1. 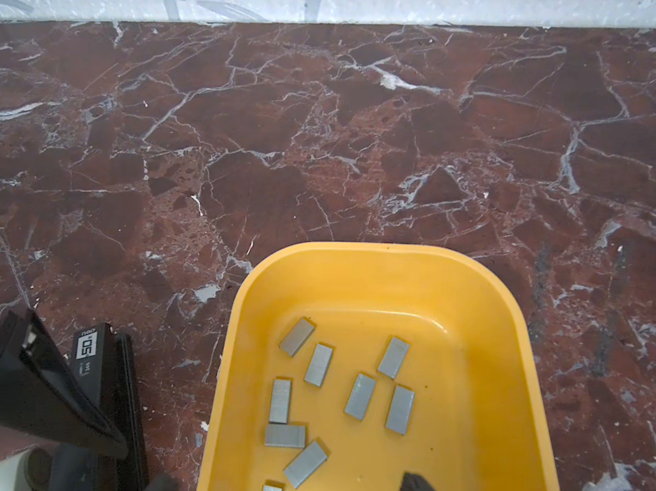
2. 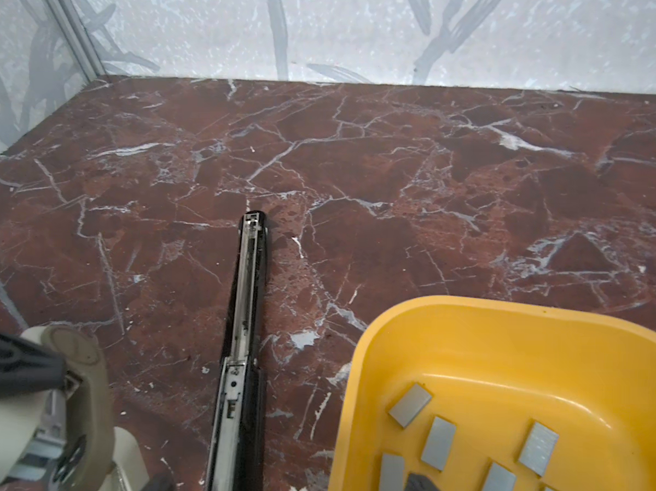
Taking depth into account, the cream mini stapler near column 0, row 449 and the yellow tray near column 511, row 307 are 224 millimeters apart.
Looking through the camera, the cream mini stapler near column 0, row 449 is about 84 millimeters away.
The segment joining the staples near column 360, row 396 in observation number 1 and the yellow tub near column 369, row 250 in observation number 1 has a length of 91 millimeters.
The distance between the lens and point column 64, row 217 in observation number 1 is 338 millimeters.
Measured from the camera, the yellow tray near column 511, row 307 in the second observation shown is 211 millimeters away.
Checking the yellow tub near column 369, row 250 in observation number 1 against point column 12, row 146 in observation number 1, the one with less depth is the yellow tub near column 369, row 250 in observation number 1.
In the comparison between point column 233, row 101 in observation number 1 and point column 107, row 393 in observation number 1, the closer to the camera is point column 107, row 393 in observation number 1.
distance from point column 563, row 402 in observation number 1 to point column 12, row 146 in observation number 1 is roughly 571 millimeters
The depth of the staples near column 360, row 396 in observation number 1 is 244 millimeters.
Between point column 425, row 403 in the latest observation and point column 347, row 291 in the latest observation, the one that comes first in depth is point column 425, row 403 in the latest observation.
